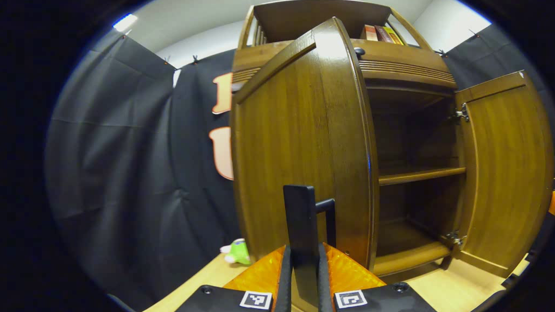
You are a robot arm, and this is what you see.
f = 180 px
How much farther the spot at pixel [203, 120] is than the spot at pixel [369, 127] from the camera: 79.2 cm.
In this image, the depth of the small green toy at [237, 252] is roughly 50.8 cm.
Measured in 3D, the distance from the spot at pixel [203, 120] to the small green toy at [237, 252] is 77.1 cm.
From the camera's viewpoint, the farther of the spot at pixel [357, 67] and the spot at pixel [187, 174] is the spot at pixel [187, 174].
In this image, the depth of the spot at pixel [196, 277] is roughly 41.3 cm.
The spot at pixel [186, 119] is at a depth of 92.8 cm.
